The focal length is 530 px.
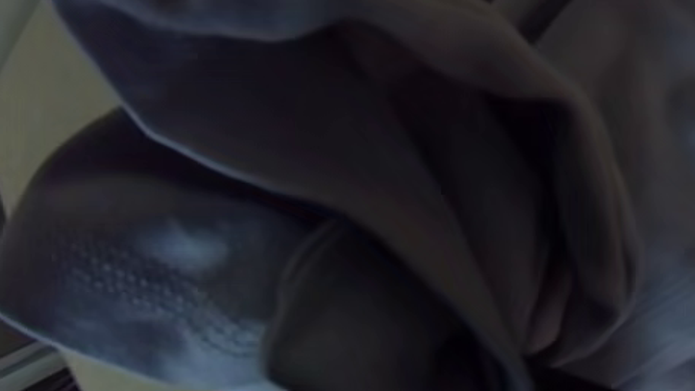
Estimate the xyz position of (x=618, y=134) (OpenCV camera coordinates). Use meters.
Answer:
(0.078, -0.019, 0.138)

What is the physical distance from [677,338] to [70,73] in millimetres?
378

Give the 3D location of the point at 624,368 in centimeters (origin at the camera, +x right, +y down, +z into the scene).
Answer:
(8.0, 5.2, 13.4)

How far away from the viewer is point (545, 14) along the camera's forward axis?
0.153 metres

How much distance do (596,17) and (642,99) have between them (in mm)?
30

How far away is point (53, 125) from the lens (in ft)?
1.135

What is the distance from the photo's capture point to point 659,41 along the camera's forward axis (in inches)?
5.23

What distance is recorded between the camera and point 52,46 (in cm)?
34.0

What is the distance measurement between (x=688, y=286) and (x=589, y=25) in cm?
8.5

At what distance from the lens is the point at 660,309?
130mm

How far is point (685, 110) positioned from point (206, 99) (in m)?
0.129

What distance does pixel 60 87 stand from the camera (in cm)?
33.7

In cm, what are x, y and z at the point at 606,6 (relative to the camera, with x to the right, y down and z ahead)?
(7.7, -6.0, 14.1)

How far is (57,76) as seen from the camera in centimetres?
33.8

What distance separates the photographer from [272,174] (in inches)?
3.18

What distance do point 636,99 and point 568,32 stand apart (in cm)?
3.0

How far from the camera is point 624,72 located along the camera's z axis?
0.139m
